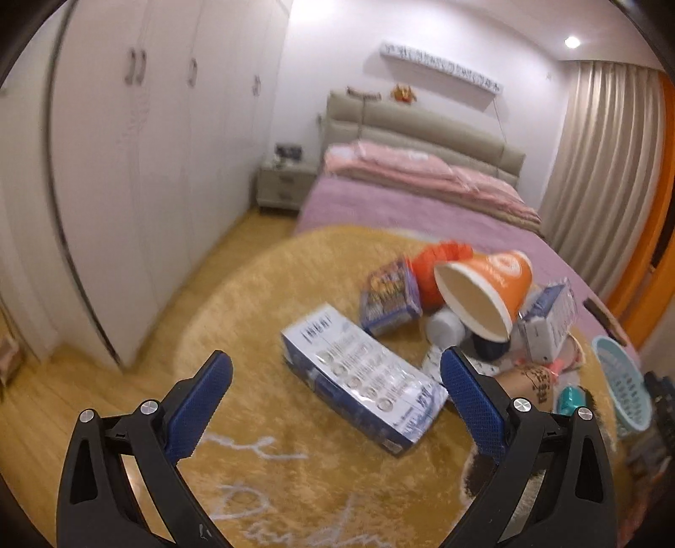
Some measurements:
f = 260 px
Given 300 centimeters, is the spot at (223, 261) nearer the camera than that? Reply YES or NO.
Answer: YES
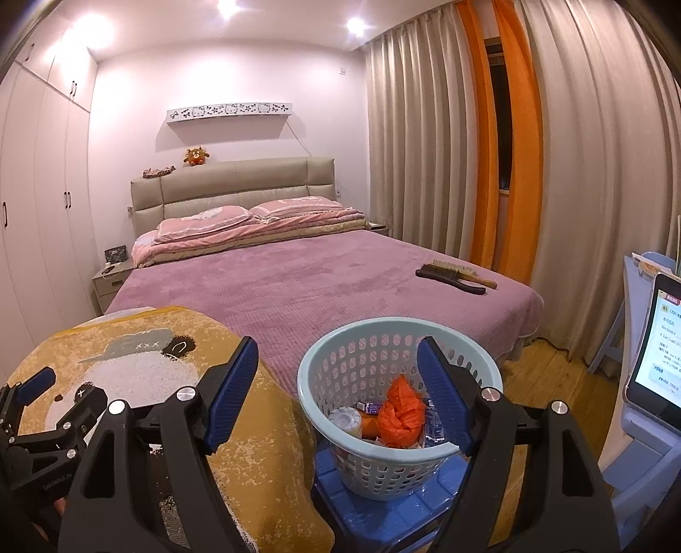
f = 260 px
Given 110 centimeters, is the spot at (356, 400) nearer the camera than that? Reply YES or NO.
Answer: YES
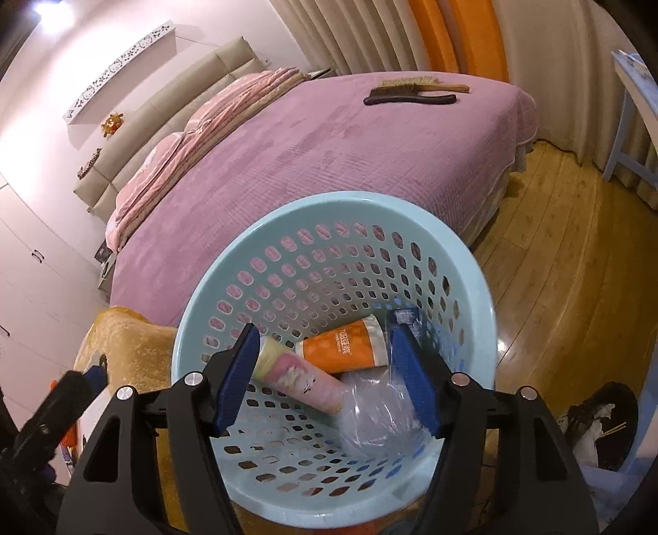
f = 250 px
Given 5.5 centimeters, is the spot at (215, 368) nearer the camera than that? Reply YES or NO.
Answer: NO
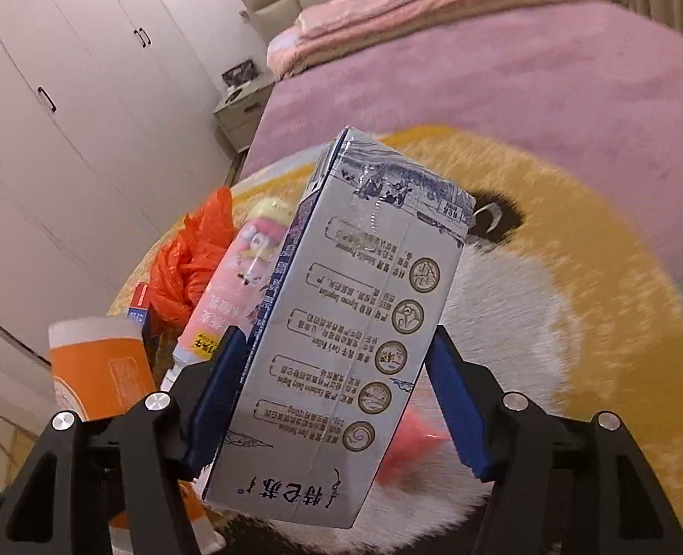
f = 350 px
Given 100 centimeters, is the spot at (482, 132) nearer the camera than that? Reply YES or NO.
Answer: YES
